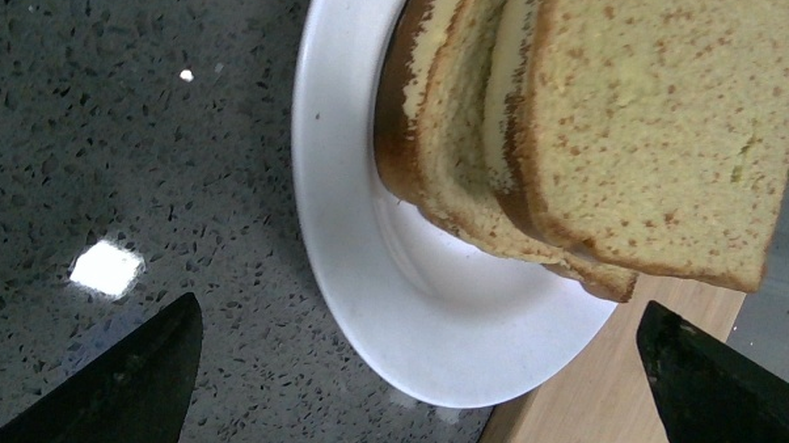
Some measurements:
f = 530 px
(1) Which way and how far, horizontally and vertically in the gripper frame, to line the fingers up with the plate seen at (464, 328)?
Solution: Right 0.9 inches, then down 2.2 inches.
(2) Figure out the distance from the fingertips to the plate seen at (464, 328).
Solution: Approximately 3.3 inches.
